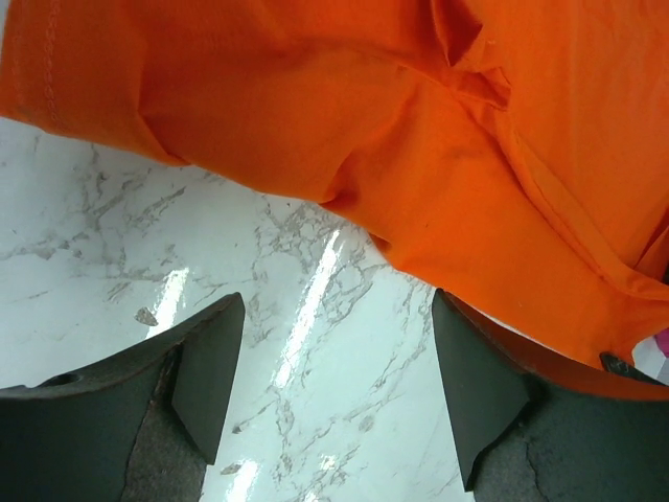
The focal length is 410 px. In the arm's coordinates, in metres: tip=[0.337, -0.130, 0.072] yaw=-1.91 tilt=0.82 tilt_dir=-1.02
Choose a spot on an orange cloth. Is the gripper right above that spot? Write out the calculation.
Orange cloth: pixel (488, 133)
Where the gripper would land: (266, 263)
Gap right in the image ~ 0.145 m
Gap up in the image ~ 0.061 m
Image right, in the arm's axes = (cos(yaw), sin(yaw)) = (cos(-1.91), sin(-1.91)) = (-0.333, -0.943)
Image up, in the arm's axes = (-sin(yaw), cos(yaw)) = (0.943, -0.333)
Move = gap right * image right + gap up * image up = 0.145 * (-0.333, -0.943) + 0.061 * (0.943, -0.333) = (0.009, -0.157) m
New position = tip + move = (0.337, -0.130) + (0.009, -0.157) = (0.346, -0.287) m
Distance to move = sqrt(0.009**2 + (-0.157)**2) = 0.157 m
Lined up (within 0.02 m)? 0.157 >= 0.02, so no
